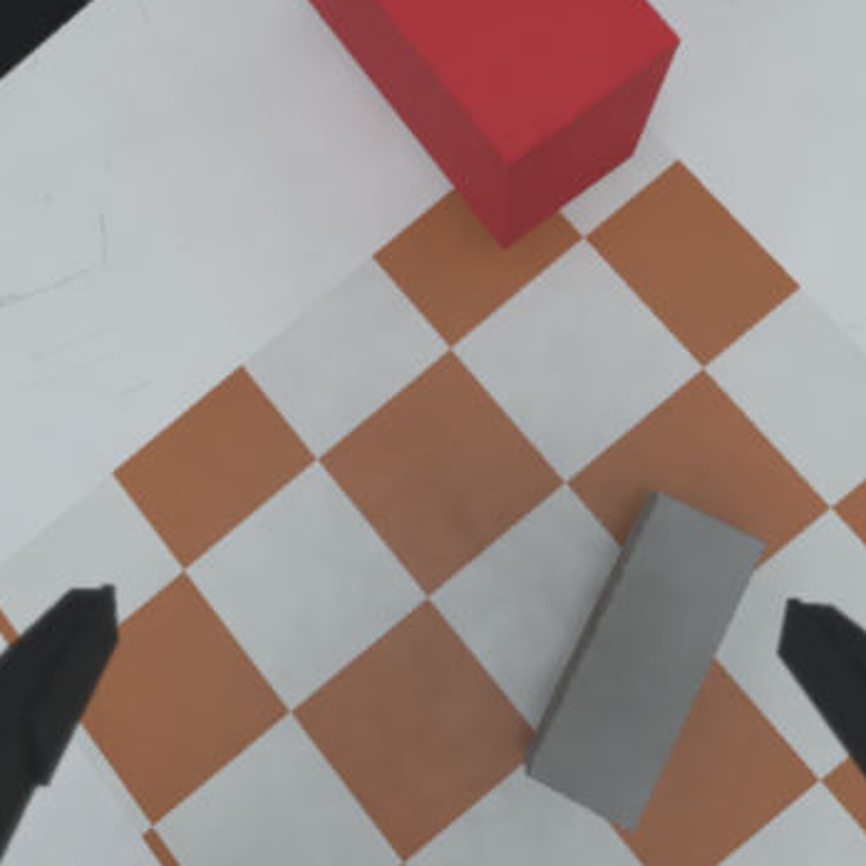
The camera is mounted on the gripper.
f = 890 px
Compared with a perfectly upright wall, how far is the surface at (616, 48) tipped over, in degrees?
90
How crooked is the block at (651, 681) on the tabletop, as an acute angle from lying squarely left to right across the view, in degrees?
64
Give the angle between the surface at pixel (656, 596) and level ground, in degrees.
0
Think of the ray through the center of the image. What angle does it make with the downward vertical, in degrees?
6
